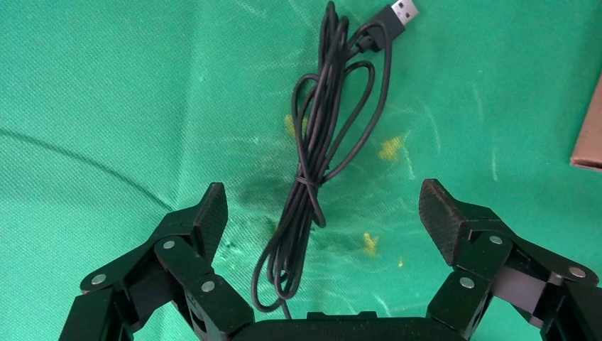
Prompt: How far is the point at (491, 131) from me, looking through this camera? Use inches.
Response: Maybe 7.3 in.

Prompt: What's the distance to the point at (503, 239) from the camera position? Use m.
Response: Looks like 0.101 m.

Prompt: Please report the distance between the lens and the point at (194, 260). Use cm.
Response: Roughly 9.2 cm.

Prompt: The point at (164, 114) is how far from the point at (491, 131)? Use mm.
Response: Roughly 184 mm in a straight line.

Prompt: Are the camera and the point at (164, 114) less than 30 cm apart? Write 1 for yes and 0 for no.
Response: 1

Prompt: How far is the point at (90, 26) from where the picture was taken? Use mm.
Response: Close to 133 mm.

